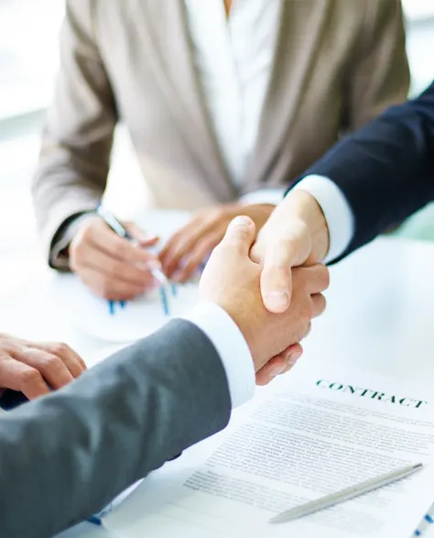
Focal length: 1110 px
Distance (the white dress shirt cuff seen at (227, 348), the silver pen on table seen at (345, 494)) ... 5.7 inches
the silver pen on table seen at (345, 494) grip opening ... 0.3 inches
